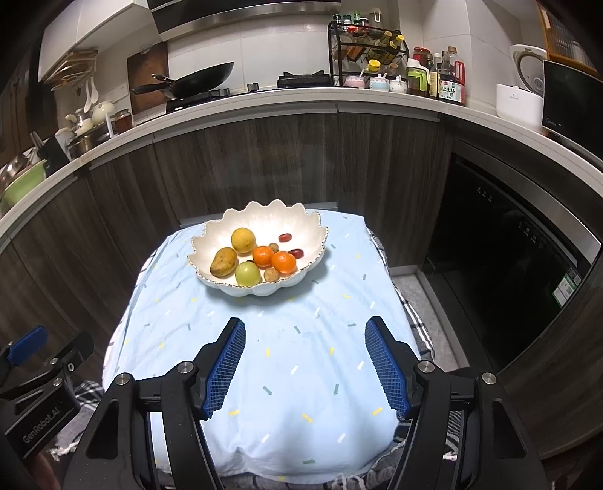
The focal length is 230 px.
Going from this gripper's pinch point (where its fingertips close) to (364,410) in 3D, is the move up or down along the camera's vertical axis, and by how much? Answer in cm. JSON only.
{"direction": "down", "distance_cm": 15.7}

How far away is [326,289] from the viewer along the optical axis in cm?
41.4

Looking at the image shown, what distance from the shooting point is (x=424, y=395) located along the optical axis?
61mm

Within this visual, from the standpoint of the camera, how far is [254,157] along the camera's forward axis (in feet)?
2.116

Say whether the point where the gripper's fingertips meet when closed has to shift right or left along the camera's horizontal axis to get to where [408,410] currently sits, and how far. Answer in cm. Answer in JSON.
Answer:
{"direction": "right", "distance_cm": 3.3}

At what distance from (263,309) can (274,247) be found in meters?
0.147

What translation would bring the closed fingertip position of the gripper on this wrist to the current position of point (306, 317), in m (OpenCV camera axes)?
(0.001, 0.057, 0.245)

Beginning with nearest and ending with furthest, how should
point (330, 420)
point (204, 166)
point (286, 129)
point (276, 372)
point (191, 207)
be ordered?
point (330, 420), point (276, 372), point (286, 129), point (204, 166), point (191, 207)

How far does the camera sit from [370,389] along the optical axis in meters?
0.268

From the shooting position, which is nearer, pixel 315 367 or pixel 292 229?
pixel 315 367

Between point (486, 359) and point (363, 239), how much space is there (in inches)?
22.50

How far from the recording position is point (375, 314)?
14.05 inches

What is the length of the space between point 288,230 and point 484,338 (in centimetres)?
68.2

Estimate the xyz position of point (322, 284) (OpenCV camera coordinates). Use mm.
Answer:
(32, 44, 426)

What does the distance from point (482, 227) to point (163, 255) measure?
887 millimetres

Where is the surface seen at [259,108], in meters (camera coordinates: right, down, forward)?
(-0.127, -0.425, 0.547)

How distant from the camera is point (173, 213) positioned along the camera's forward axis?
73.6 cm

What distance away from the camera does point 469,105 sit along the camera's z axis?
55.3 centimetres

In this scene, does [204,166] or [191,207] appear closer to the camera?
[204,166]

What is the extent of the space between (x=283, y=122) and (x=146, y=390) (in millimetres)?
681

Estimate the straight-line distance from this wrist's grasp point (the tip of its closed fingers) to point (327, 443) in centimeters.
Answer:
20.8

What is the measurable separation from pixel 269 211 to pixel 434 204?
615mm

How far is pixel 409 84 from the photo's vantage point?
672mm

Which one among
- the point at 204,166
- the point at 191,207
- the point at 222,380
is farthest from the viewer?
the point at 191,207

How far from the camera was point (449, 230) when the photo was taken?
714mm

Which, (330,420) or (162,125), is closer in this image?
(330,420)

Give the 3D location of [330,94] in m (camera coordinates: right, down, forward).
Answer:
(0.069, -0.450, 0.513)
